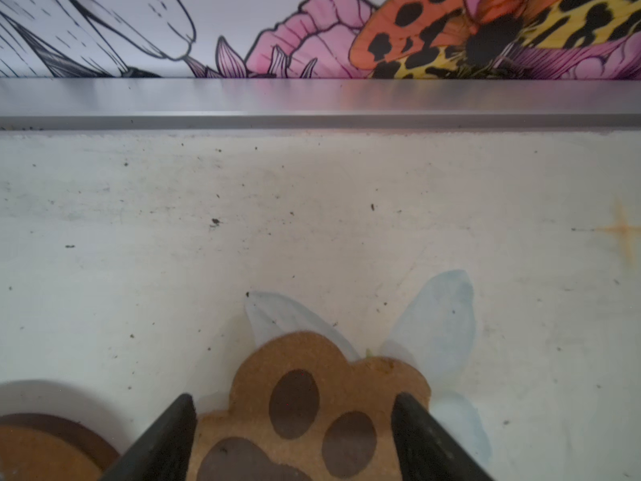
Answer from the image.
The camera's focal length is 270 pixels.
How far back from the lens is point (579,138)?

16.3 centimetres

In three-dimensional space, how far apart are point (511,135) and point (419,325)?

10.8 centimetres

farther from camera: point (511,135) or point (538,348)?

point (511,135)

Can you tell if point (549,138) is closer to the camera than point (419,325)? Return a boolean.

false

Depth to point (48,368), please.

9.9 centimetres

